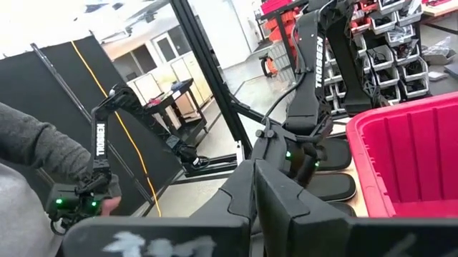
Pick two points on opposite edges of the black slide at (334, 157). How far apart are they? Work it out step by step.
True span ≈ 8.6 cm
Opposite edges: (334, 138), (334, 170)
Apparent span = 170 - 138 = 32 px
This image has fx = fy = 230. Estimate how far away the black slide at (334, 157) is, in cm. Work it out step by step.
Distance from the camera = focal length * true span / apparent span = 230 * 8.6 / 32 = 61.8 cm
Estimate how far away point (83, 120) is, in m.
2.04
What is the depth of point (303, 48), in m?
0.40
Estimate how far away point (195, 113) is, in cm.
357.2
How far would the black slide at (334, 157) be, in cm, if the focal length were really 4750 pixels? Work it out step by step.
Distance from the camera = focal length * true span / apparent span = 4750 * 8.6 / 32 = 1276.6 cm
